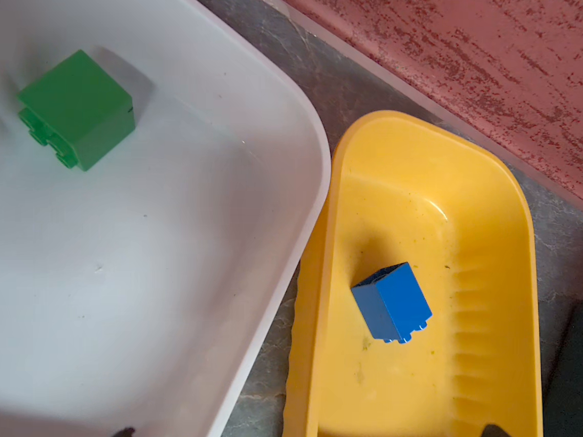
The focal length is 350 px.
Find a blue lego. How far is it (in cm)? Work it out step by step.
Position in the image: (394, 308)
Opposite edges: (365, 319), (422, 292)
Span in the image = sqrt((422 - 365)^2 + (319 - 292)^2) = 63 px
Real span: about 4.2 cm
Depth = focal length * real span / span in the image = 350 * 4.2 / 63 = 23.3 cm
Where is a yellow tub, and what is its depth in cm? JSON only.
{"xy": [388, 411], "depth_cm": 24.7}
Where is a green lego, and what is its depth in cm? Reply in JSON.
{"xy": [77, 114], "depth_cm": 16.8}
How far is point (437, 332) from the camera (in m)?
0.278
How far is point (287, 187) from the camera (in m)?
0.213
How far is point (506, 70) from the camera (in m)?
0.300
